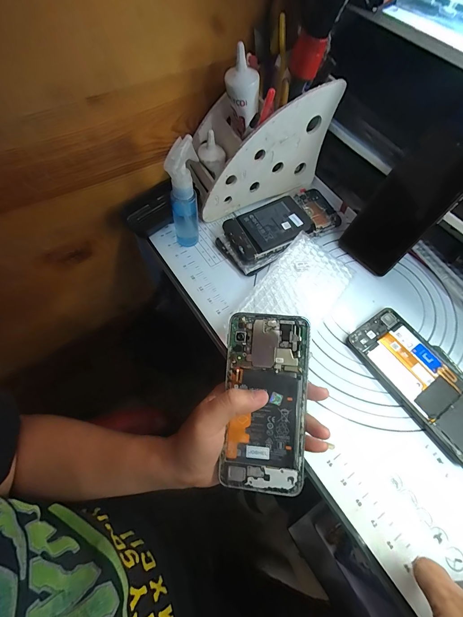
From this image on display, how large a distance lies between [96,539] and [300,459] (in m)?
0.205

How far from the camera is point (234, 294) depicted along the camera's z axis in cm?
36.7

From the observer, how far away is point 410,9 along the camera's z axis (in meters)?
0.283

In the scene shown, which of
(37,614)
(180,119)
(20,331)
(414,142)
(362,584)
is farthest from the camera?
(362,584)

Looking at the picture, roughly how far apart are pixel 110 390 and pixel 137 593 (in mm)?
481

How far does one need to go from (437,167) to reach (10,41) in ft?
1.319

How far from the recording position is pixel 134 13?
268 millimetres

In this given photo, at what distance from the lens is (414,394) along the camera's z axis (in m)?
0.315

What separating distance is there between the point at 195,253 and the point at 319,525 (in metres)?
0.656

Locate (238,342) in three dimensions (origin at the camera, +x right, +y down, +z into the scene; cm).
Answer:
(0.7, 3.2, 28.3)

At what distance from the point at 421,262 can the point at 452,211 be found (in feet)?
0.262

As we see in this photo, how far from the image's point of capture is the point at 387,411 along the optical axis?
0.318 metres

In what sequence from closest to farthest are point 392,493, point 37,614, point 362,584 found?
point 37,614
point 392,493
point 362,584

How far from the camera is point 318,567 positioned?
62.7cm

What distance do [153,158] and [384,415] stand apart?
40.6 centimetres

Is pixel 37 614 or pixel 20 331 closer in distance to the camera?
pixel 37 614

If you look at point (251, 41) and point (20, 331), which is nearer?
point (251, 41)

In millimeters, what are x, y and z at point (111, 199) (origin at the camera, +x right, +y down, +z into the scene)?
(-156, -143, 388)

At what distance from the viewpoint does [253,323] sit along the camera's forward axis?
0.284 meters

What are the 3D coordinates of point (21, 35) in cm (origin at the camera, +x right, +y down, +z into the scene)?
(-15.5, -20.2, 21.9)

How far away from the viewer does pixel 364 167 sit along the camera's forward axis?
0.434 meters

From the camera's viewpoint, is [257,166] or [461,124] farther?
[257,166]

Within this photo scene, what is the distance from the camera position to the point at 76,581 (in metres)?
0.245
